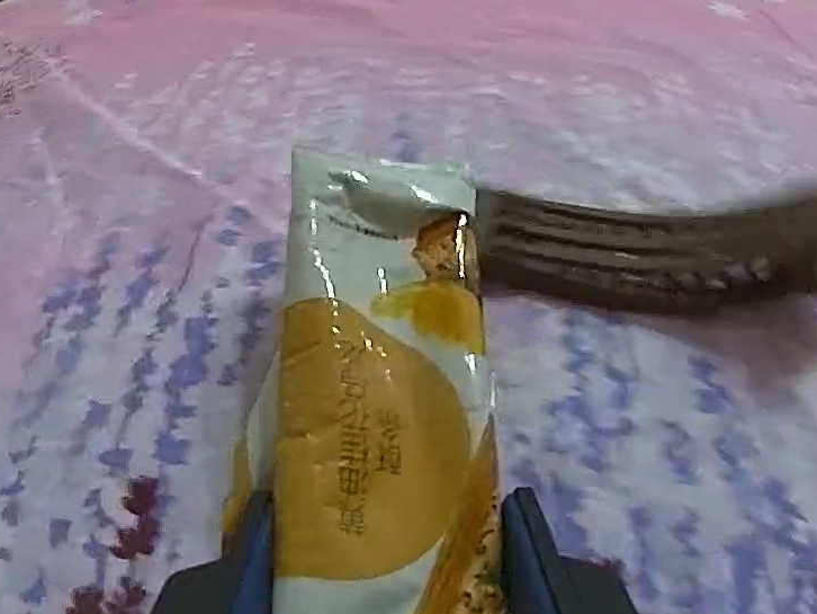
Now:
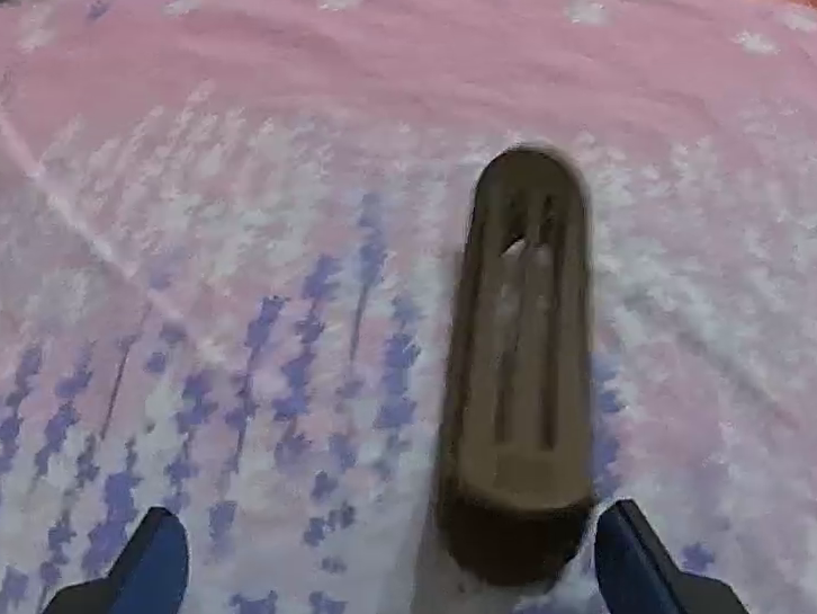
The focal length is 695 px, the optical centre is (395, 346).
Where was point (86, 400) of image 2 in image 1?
[163, 268]
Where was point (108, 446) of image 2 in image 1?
[185, 299]
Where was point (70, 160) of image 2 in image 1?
[130, 102]
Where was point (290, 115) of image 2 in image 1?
[327, 63]
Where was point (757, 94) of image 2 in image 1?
[729, 47]
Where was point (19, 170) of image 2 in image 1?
[83, 111]
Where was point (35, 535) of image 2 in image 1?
[118, 371]
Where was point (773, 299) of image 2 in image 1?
[748, 188]
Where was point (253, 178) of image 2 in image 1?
[300, 107]
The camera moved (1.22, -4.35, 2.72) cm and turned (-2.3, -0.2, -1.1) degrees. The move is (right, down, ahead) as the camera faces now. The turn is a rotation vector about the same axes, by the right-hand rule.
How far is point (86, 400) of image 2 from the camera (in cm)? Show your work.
In image 1: (163, 268)
Lens distortion: too large to triangulate
Depth ≈ 15.7 cm
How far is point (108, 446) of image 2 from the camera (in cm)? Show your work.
In image 1: (185, 299)
Lens distortion: too large to triangulate
Depth ≈ 14.9 cm
